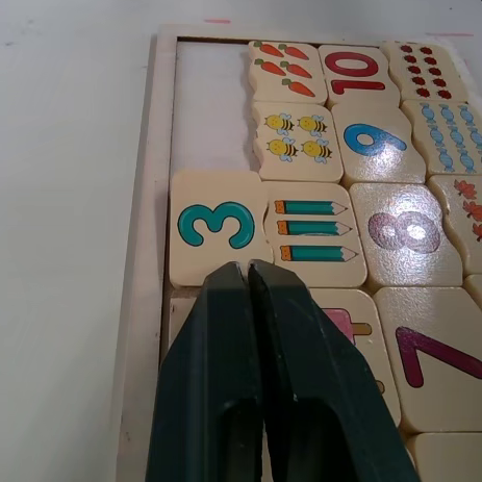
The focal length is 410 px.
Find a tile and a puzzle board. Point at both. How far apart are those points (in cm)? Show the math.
Tile: pixel (453, 388), depth: about 9.8 cm
Puzzle board: pixel (205, 125), depth: about 14.2 cm
Gap across the image: about 9.6 cm
Depth gap = 14.2 - 9.8 = 4.4 cm
Straight-line distance = sqrt(gap across the image^2 + depth gap^2) = sqrt(9.6^2 + 4.4^2) = 10.6 cm
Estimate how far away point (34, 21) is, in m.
0.169
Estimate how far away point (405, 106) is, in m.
0.152
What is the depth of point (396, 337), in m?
0.103
